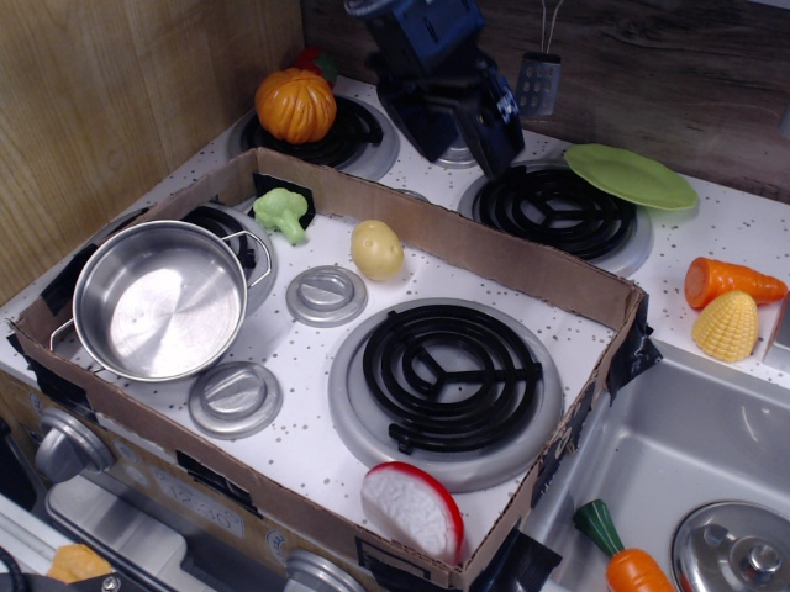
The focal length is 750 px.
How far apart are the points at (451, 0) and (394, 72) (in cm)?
4.5
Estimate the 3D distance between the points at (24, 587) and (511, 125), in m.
0.295
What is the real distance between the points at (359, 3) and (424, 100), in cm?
7.0
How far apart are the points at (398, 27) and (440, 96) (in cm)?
4.6
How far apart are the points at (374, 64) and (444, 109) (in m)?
0.049
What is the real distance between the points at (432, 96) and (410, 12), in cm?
5.0
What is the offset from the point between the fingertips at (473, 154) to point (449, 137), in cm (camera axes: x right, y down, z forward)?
-1.2, -1.4, 2.0
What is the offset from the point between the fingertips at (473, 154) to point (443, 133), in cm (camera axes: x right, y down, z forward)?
-1.6, -1.5, 1.6
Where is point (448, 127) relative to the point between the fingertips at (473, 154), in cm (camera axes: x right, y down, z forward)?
-1.3, -1.9, 1.7
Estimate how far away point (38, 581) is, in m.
0.259
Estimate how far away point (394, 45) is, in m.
0.366
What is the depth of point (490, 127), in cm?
36.9
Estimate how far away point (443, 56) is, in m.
0.372
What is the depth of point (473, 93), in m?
0.359
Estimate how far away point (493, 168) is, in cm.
38.5
